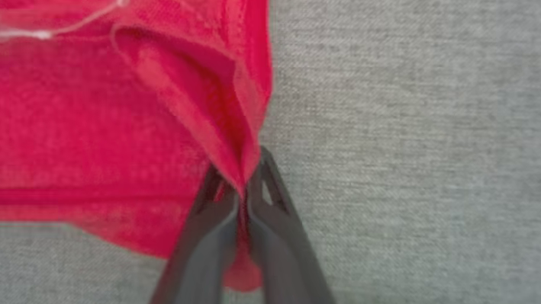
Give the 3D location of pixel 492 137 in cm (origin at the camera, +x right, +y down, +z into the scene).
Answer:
(6.1, -0.4, 11.0)

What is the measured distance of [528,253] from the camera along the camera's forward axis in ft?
0.373

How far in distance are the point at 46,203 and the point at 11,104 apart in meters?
0.032

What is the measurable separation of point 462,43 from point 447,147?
29 mm

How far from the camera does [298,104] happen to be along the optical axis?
108 mm

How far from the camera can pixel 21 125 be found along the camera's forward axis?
10.3 centimetres

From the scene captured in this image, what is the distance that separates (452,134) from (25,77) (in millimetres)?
124

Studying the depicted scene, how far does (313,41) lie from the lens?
10.7 cm

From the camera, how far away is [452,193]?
11.1 cm

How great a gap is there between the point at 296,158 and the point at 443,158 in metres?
0.040

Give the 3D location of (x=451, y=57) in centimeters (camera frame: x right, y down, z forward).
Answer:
(5.0, -2.6, 10.8)

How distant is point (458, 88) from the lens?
108mm

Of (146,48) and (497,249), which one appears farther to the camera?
(497,249)

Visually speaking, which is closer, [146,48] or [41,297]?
[146,48]

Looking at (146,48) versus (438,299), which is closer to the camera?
(146,48)

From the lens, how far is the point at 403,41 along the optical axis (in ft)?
0.351

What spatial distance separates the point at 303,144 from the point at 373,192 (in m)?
0.024

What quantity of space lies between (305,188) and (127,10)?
0.229ft

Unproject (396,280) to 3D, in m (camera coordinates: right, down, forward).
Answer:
(0.035, 0.036, 0.114)

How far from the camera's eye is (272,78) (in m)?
0.107

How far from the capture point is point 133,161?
10.5cm
